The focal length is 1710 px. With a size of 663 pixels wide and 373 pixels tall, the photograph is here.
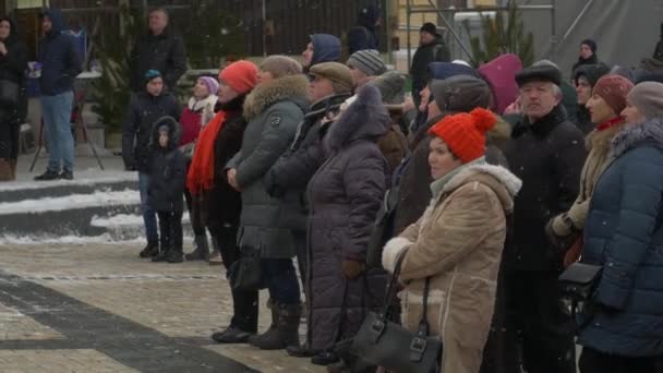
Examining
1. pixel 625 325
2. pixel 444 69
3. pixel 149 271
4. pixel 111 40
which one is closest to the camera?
pixel 625 325

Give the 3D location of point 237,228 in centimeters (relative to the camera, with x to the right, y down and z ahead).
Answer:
(-61, 27, 1105)

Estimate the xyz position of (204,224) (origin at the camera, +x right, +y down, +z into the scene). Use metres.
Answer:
(-0.85, 0.25, 11.38)

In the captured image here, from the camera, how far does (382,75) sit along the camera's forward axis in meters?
10.3

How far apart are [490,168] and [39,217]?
36.4 feet

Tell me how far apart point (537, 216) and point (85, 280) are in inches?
268

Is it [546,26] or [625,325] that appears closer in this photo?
[625,325]

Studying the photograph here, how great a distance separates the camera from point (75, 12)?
22219 millimetres

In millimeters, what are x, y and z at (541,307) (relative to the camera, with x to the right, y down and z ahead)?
(1038, 596, 8438)

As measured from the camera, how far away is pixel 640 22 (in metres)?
24.3

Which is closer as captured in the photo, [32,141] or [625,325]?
[625,325]

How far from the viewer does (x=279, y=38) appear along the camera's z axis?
2298cm

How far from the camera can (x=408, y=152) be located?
9500 mm

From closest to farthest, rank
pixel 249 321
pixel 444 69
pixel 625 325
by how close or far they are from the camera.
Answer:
1. pixel 625 325
2. pixel 444 69
3. pixel 249 321

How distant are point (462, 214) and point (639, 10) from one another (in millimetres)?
17783

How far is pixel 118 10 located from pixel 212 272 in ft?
24.2

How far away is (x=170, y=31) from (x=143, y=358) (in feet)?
35.6

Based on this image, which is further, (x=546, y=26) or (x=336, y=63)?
(x=546, y=26)

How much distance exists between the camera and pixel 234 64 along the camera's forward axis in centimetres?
1110

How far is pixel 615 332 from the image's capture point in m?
7.00

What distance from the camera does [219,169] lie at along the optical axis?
1096 centimetres

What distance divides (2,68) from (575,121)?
27.3 ft

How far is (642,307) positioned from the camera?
22.8 ft
